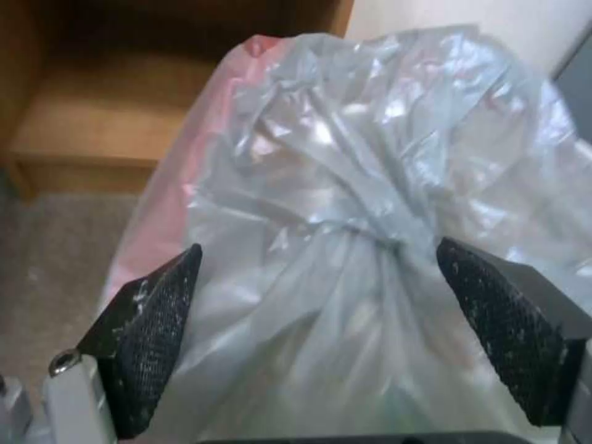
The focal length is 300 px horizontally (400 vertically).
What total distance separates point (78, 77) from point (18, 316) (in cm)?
26.6

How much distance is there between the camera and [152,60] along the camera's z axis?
1.626ft

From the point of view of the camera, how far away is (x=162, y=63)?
49.9 centimetres

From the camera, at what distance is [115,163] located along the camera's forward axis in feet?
1.294

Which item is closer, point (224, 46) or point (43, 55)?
point (43, 55)

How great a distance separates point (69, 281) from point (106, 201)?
0.098 metres

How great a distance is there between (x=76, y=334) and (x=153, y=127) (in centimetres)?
22.5

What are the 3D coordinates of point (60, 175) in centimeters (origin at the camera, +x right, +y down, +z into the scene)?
(-31.5, -5.1, 39.3)

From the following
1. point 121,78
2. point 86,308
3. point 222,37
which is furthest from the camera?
point 222,37

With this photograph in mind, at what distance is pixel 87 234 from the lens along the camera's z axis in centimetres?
40.1

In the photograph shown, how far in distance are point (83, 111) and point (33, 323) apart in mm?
217

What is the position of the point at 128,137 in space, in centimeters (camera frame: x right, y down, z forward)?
(-23.3, -9.2, 41.0)

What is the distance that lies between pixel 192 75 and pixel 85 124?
0.567 feet

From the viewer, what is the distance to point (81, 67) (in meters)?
0.450

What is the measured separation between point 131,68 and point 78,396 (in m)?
0.513

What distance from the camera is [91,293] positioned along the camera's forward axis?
1.213ft

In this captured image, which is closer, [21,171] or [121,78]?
[21,171]

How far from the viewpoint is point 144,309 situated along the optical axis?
8.3cm

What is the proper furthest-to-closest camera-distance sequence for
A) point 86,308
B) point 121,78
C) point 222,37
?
point 222,37
point 121,78
point 86,308

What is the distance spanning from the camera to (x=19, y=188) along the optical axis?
382mm

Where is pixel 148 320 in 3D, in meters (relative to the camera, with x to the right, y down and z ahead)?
(-0.042, 0.020, 0.085)

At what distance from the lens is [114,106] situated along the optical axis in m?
0.431

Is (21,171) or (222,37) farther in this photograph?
(222,37)
